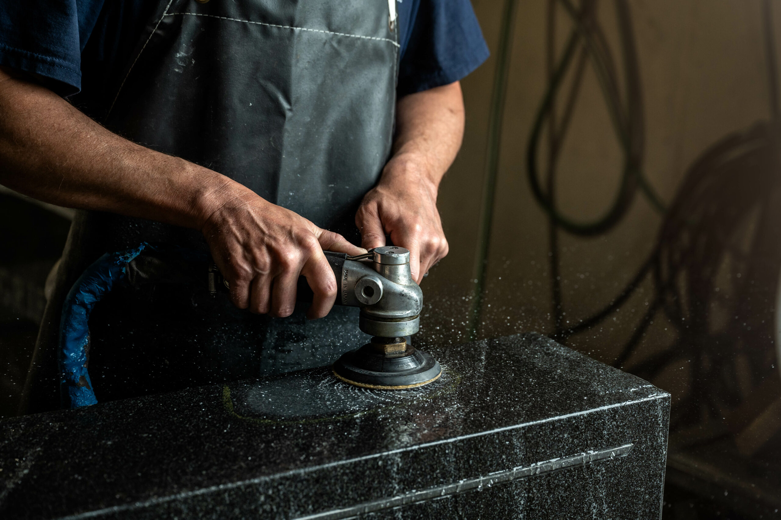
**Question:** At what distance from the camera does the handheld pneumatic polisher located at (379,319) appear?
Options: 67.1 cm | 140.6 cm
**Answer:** 67.1 cm

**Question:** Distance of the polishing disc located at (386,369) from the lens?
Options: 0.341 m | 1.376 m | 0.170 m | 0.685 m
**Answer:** 0.685 m

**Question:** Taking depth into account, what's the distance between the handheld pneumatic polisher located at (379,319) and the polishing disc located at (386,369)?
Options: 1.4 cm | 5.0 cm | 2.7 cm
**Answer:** 5.0 cm

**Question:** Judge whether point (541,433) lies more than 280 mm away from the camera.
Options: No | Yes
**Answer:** Yes

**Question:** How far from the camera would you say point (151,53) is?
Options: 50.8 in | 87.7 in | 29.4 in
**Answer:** 29.4 in

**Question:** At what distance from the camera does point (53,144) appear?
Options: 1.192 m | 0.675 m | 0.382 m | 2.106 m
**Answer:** 0.675 m

